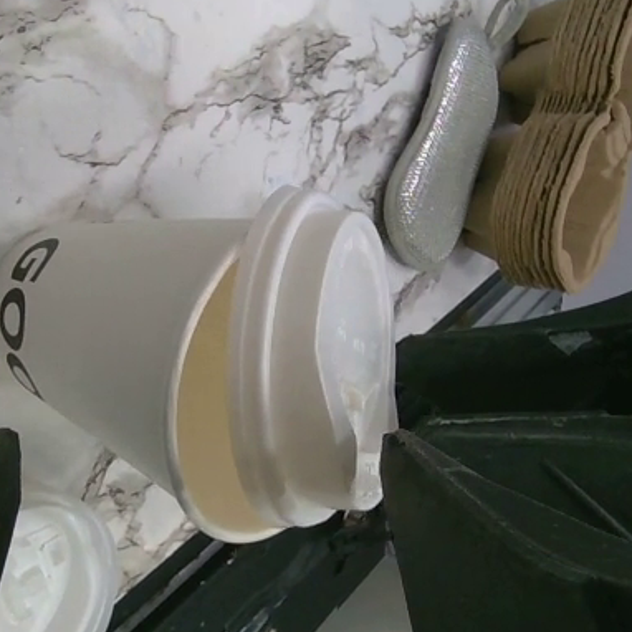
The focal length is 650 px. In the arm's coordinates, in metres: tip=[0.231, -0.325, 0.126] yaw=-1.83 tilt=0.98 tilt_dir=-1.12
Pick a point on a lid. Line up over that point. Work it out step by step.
Lid: at (313, 346)
Where the gripper would land: (200, 445)
Gap right in the image ≈ 0.013 m
Gap up in the image ≈ 0.024 m
Image right, in the arm's axes = (cos(yaw), sin(yaw)) = (cos(-1.83), sin(-1.83)) = (-0.256, -0.967)
Image up, in the arm's axes = (-sin(yaw), cos(yaw)) = (0.967, -0.256)
Move = gap right · image right + gap up · image up = 0.013 · (-0.256, -0.967) + 0.024 · (0.967, -0.256) = (0.020, -0.019) m
Goal = tip + move = (0.231, -0.325) + (0.020, -0.019) = (0.251, -0.344) m
Distance to move = √(0.020² + (-0.019)²) = 0.028 m
Lined up before moving (within 0.02 m)? 0.028 ≥ 0.02, so no
